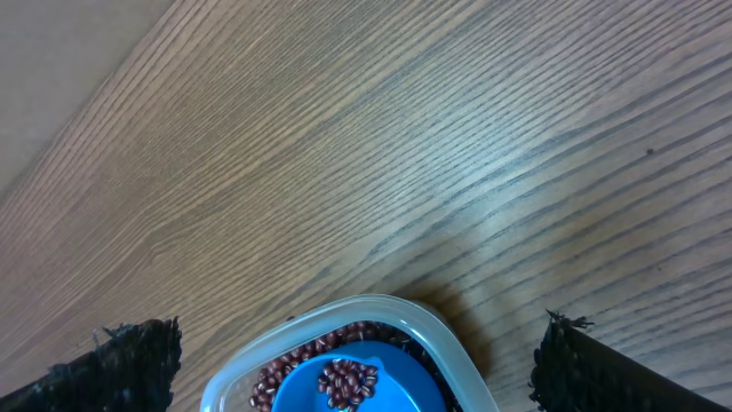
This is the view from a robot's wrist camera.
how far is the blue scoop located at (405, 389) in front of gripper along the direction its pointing 5 centimetres
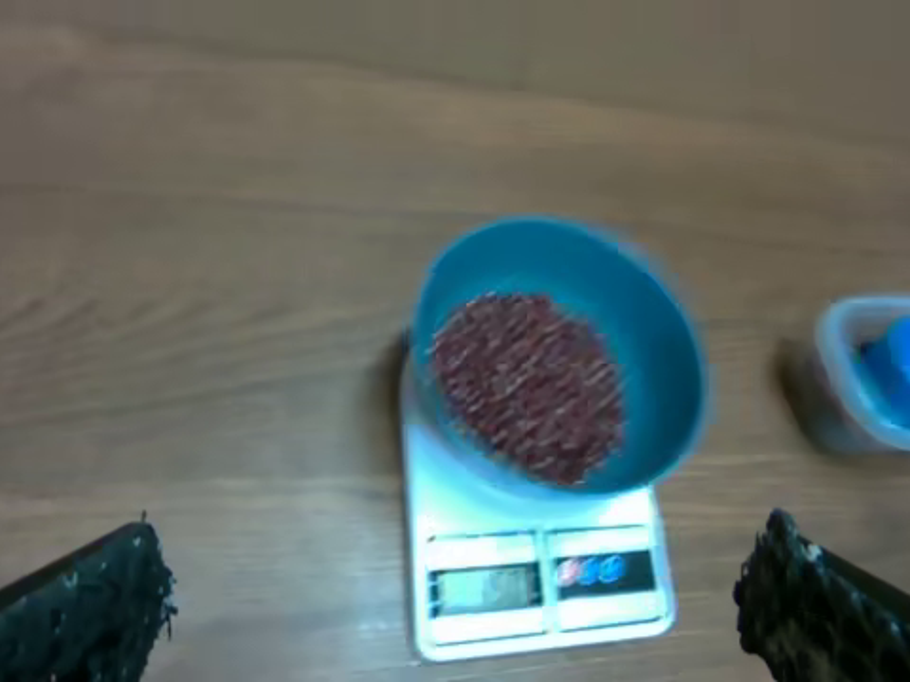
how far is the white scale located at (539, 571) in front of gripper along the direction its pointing 19 centimetres
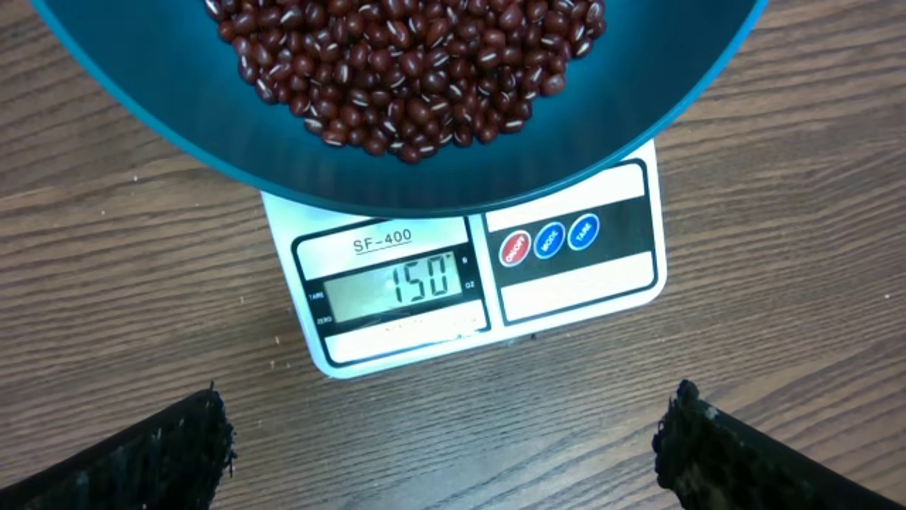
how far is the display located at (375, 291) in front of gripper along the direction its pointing 9 centimetres
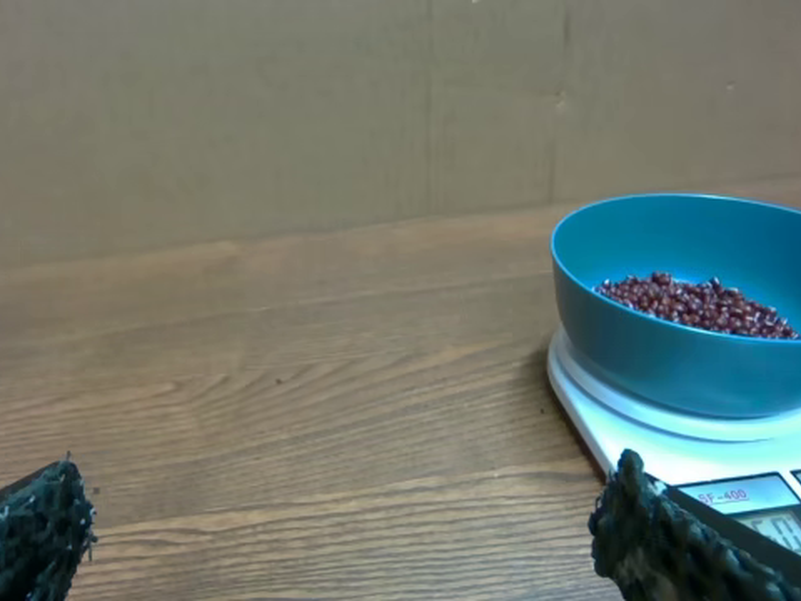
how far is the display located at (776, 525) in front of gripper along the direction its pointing 10 centimetres
